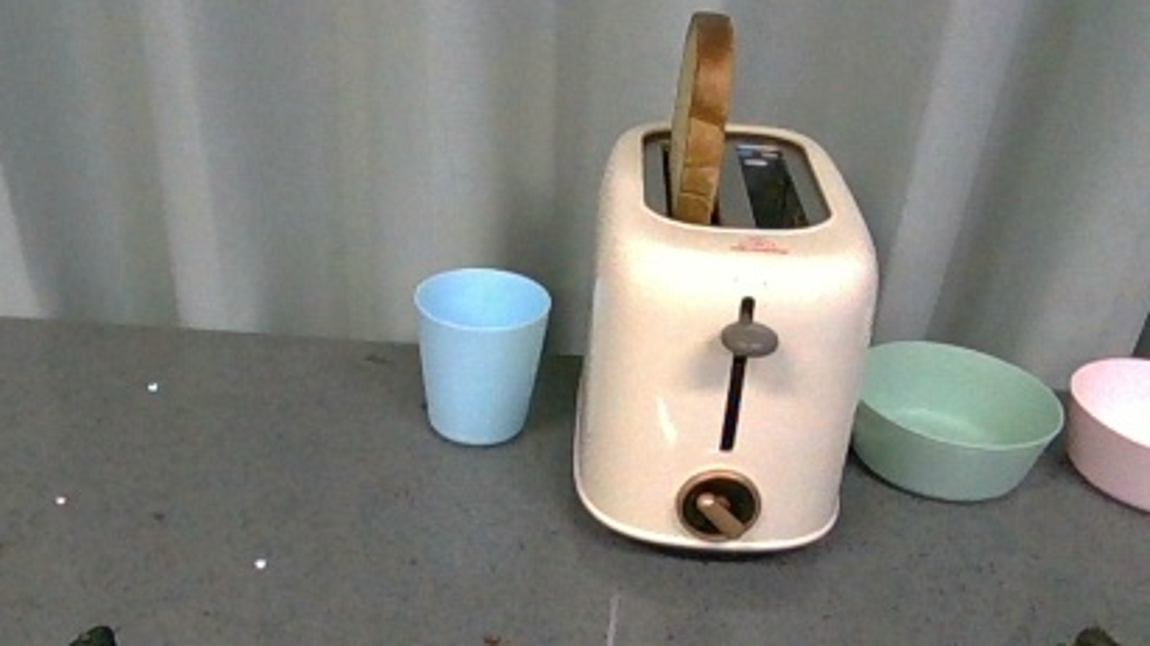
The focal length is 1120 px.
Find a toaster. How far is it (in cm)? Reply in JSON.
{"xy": [728, 323], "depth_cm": 48.8}
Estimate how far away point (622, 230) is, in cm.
51.3
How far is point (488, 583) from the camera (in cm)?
54.8
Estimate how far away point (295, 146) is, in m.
0.72
